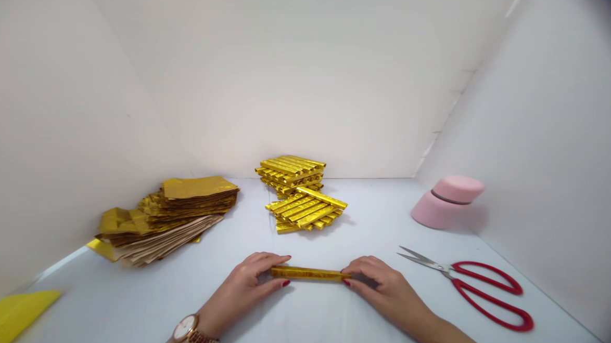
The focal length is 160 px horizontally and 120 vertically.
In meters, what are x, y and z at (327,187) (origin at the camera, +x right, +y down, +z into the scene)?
(0.073, 0.074, 0.569)

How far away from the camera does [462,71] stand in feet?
1.523

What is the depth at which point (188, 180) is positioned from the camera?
467 millimetres

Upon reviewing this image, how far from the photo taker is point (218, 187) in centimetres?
44.8

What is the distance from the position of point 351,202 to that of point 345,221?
0.308 ft

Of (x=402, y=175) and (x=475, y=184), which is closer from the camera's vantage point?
(x=475, y=184)

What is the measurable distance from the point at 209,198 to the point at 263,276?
0.874 ft

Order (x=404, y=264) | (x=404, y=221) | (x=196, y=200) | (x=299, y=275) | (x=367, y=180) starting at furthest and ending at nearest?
(x=367, y=180)
(x=404, y=221)
(x=196, y=200)
(x=404, y=264)
(x=299, y=275)

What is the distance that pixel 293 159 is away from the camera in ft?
1.648

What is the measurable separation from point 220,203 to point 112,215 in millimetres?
217

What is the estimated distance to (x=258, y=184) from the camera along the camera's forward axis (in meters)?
0.553

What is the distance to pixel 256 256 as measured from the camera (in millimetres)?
269

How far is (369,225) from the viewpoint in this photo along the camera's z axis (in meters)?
0.416

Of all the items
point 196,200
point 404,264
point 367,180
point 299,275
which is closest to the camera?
point 299,275

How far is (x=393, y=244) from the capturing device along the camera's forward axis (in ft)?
1.200

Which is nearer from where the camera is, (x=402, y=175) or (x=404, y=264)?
(x=404, y=264)

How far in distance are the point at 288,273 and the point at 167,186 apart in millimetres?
417

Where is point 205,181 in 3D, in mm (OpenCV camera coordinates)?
(-316, 42, 479)

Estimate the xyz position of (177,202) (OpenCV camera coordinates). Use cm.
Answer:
(-30.4, 9.6, 35.4)

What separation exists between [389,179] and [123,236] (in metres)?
0.749

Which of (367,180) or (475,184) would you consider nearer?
(475,184)

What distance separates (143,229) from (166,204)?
7.5 cm

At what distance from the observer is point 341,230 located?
1.291 feet
